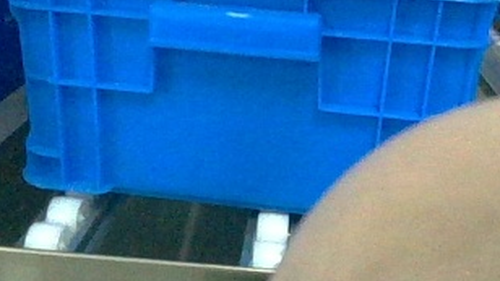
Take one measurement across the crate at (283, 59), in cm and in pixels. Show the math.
Actual size ≈ 29.3 cm
Opposite edges: (25, 59), (481, 59)
Size in the image = 481 - 25 = 456 px
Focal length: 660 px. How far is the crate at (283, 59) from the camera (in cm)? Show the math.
Depth = focal length × actual size / size in the image = 660 × 29.3 / 456 = 42.4 cm
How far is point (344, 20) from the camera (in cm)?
39.2
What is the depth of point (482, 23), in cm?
38.8
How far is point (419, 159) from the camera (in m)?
0.084
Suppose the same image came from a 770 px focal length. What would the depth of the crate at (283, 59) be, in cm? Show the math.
Depth = focal length × actual size / size in the image = 770 × 29.3 / 456 = 49.5 cm
